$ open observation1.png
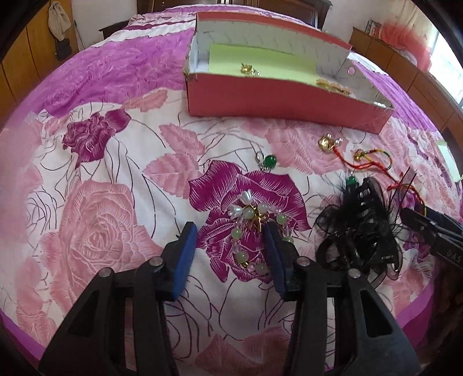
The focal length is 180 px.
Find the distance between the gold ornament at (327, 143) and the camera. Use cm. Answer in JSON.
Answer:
{"estimate_cm": 15.7}
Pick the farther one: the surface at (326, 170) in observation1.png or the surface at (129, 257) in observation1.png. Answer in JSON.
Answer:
{"estimate": "surface at (326, 170) in observation1.png"}
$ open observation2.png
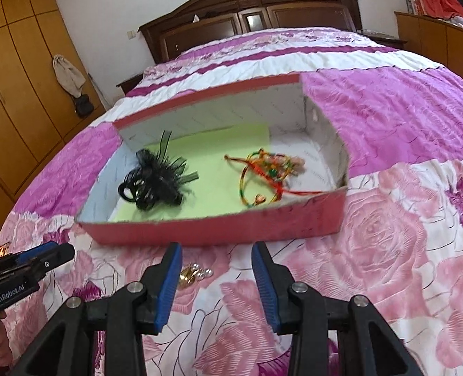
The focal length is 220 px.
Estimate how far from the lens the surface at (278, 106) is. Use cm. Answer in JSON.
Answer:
{"estimate_cm": 24.6}
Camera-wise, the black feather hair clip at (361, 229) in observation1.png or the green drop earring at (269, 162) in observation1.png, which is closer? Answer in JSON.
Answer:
{"estimate": "black feather hair clip"}
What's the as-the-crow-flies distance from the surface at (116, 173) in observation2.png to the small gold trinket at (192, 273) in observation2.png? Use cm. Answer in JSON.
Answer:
{"estimate_cm": 19.7}
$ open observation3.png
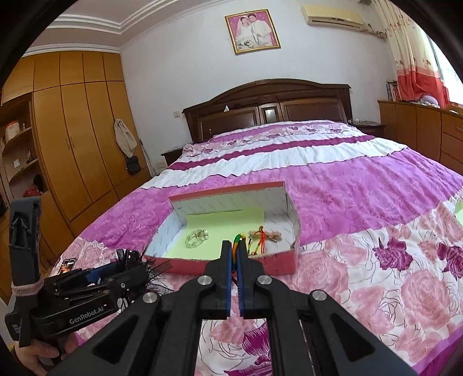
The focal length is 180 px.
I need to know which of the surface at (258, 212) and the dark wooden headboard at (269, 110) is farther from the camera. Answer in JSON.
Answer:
{"estimate": "dark wooden headboard at (269, 110)"}
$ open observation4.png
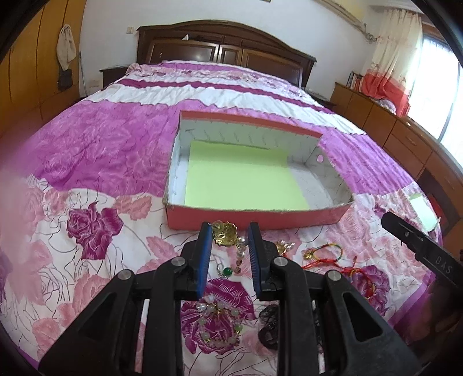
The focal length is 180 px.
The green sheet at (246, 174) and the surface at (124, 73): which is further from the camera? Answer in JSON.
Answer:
{"estimate": "surface at (124, 73)"}
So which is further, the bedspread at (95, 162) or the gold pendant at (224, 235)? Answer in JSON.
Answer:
{"estimate": "bedspread"}
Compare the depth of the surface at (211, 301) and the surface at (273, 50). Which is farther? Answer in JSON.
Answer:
{"estimate": "surface at (273, 50)"}
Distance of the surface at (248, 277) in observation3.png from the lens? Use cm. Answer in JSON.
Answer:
{"estimate_cm": 8.2}
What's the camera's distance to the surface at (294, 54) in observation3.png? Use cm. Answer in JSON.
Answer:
{"estimate_cm": 142.2}
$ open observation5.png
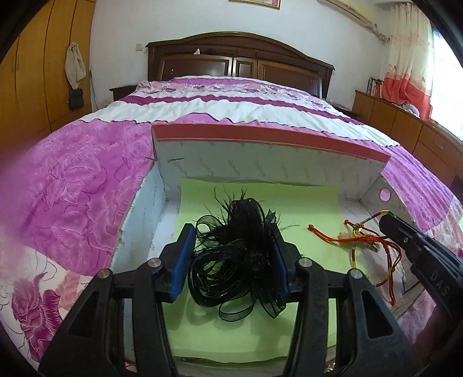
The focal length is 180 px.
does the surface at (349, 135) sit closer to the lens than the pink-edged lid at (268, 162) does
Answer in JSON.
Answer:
{"estimate": false}
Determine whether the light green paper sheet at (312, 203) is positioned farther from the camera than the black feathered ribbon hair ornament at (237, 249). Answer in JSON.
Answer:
{"estimate": true}
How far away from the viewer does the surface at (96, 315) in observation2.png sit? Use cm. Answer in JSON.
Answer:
{"estimate_cm": 5.7}
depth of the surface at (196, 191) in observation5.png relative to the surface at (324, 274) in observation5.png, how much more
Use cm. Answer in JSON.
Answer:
{"estimate_cm": 11.6}
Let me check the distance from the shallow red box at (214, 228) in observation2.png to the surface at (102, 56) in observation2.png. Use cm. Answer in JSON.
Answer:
{"estimate_cm": 252.1}
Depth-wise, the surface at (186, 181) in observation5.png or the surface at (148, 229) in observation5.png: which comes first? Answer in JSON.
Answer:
{"estimate": "surface at (148, 229) in observation5.png"}
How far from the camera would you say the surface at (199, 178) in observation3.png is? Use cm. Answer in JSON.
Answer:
{"estimate_cm": 76.8}
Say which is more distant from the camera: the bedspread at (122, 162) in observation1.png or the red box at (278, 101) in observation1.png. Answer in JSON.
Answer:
{"estimate": "red box"}
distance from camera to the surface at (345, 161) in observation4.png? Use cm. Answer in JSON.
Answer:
{"estimate_cm": 44.3}
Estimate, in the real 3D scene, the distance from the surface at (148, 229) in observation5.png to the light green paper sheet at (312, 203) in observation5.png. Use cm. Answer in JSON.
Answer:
{"estimate_cm": 17.3}
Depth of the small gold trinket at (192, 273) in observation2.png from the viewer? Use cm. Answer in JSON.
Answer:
{"estimate_cm": 16.9}
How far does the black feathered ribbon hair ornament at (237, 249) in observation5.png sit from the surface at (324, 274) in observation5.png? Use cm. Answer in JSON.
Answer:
{"estimate_cm": 5.1}
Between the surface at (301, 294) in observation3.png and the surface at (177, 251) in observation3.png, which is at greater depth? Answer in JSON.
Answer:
{"estimate": "surface at (177, 251) in observation3.png"}
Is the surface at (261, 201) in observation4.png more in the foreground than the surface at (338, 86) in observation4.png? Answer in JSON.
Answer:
{"estimate": true}
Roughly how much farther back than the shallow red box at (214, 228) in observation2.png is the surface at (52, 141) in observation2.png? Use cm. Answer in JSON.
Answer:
{"estimate_cm": 129.3}
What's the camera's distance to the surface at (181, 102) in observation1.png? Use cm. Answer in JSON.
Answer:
{"estimate_cm": 16.3}
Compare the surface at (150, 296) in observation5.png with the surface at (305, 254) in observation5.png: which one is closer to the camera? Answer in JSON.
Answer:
{"estimate": "surface at (150, 296) in observation5.png"}
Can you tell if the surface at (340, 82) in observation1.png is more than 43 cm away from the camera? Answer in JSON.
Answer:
{"estimate": false}
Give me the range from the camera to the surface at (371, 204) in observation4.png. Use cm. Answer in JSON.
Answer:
{"estimate_cm": 32.2}
